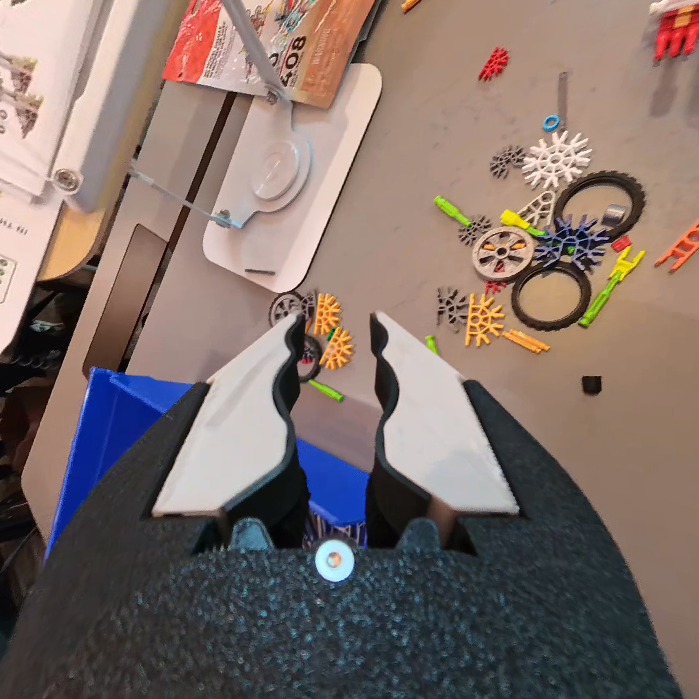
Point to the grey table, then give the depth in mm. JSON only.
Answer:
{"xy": [416, 86], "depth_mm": 283}

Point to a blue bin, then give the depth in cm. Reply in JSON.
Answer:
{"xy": [119, 416], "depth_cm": 32.4}

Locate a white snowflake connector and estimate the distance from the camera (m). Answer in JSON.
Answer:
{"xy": [556, 160], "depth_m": 0.227}

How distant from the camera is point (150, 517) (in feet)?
0.197

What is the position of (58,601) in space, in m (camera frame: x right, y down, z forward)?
(-0.045, 0.039, 0.049)

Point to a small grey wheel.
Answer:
(287, 306)

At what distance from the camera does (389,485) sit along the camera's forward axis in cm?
7.1

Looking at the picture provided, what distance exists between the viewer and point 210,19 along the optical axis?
0.419 meters

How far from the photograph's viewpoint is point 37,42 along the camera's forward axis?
16.7 centimetres

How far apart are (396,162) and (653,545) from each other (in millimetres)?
314

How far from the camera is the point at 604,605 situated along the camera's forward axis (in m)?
0.050

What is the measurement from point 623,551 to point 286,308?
0.298m

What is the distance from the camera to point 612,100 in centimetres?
21.6

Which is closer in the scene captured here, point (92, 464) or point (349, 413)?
point (349, 413)

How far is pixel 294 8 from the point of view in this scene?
35.1 centimetres

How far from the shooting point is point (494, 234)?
0.774 feet

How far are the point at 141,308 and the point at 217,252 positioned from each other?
16.3cm

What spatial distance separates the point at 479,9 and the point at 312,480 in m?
0.376

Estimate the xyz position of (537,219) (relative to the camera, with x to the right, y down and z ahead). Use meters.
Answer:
(0.125, -0.087, 0.224)

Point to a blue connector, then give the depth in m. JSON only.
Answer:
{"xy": [573, 242], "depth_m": 0.207}

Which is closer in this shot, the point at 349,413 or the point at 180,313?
the point at 349,413

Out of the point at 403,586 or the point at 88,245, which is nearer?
the point at 403,586
